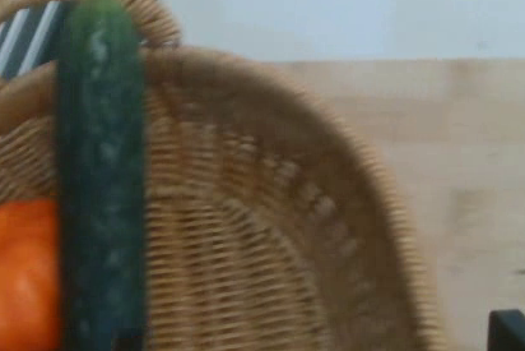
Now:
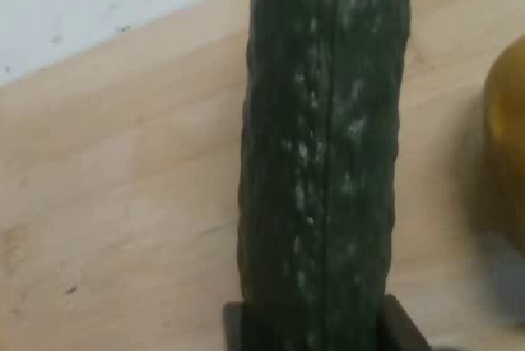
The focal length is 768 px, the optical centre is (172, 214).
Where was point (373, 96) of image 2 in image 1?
out of view
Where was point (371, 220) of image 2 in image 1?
out of view
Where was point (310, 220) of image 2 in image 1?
out of view
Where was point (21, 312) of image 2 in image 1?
[459, 270]
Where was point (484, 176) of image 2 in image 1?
out of view
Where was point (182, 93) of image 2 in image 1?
out of view
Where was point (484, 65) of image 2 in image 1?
out of view
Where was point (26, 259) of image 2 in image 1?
[478, 225]
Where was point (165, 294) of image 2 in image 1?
out of view
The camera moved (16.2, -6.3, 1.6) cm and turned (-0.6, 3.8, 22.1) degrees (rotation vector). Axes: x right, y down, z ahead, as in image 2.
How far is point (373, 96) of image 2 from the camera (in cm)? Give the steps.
Match in image 1: out of view, so can't triangulate
Depth by eye ≈ 16.0 cm
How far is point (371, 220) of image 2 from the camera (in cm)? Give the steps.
Match in image 1: out of view, so can't triangulate
Depth by eye ≈ 16.3 cm
